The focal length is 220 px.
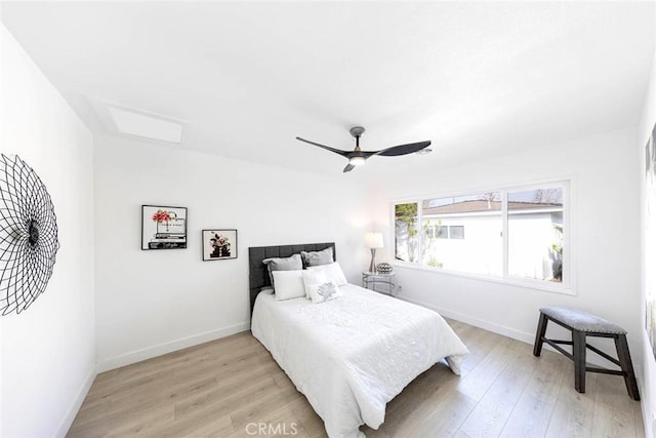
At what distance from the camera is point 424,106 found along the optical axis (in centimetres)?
177

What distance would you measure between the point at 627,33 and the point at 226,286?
3.83 metres

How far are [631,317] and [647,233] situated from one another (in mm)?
1131

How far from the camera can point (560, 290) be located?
2492 mm

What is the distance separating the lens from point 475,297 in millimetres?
3168

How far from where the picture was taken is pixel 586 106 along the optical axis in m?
1.78

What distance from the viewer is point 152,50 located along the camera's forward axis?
3.99 ft

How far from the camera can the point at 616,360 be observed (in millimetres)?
1926

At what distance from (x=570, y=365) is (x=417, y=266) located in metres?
2.00

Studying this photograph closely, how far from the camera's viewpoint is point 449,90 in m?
1.57

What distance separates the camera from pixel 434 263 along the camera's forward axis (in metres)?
3.76

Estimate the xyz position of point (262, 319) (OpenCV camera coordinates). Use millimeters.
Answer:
(-791, 1220, 2701)

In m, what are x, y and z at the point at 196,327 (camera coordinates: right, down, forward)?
(-1.61, 1.32, 2.71)

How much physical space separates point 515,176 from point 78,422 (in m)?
4.83

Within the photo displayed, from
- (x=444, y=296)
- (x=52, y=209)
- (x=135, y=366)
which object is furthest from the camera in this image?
(x=444, y=296)

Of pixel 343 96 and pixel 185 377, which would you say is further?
pixel 185 377

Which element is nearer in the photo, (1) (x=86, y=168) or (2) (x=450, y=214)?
(1) (x=86, y=168)

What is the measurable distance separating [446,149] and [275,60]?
2.26m

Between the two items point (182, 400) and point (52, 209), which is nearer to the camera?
point (52, 209)

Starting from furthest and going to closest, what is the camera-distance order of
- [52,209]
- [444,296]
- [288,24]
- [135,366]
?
[444,296], [135,366], [52,209], [288,24]

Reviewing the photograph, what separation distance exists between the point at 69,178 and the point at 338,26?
2218mm

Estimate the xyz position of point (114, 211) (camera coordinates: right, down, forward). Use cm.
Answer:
(-218, -7, 227)

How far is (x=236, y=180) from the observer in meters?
3.01
